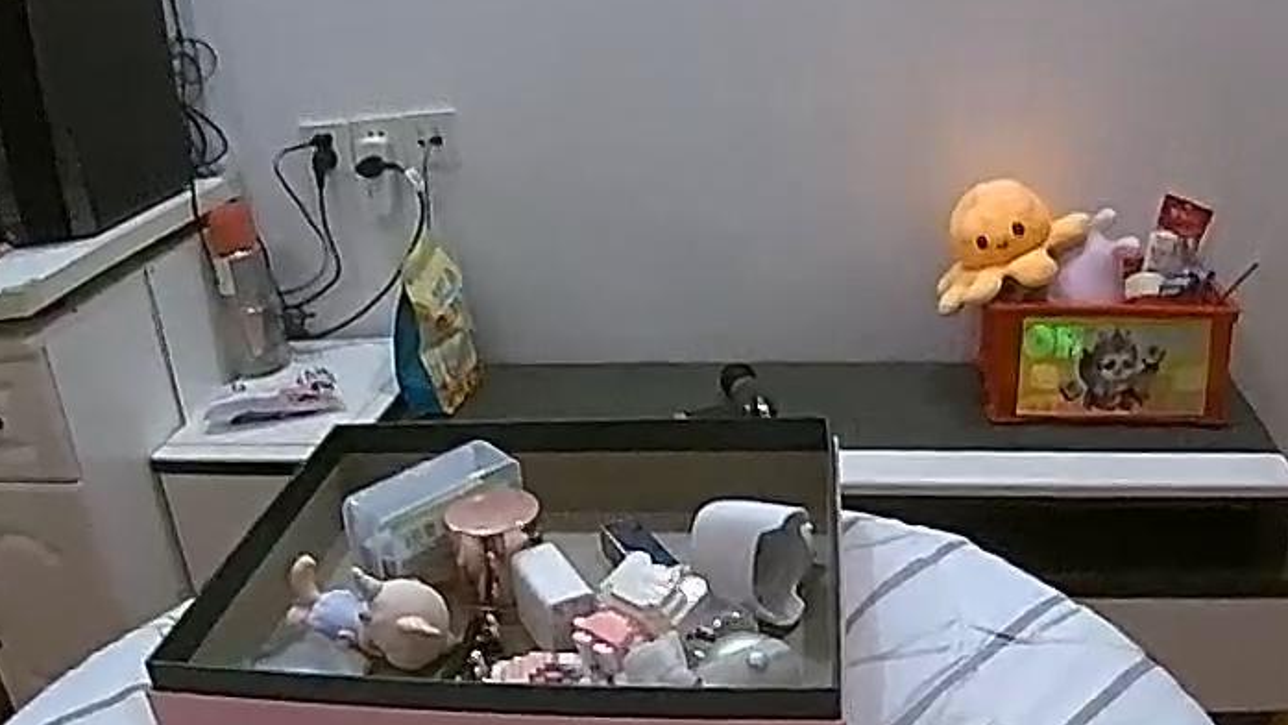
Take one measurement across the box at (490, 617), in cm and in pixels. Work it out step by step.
Real span ~ 30.1 cm
Opposite edges: (180, 617), (839, 617)
Apparent span = 839 - 180 = 659 px
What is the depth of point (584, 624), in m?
0.468
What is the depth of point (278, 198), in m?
1.684
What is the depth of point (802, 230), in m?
1.534
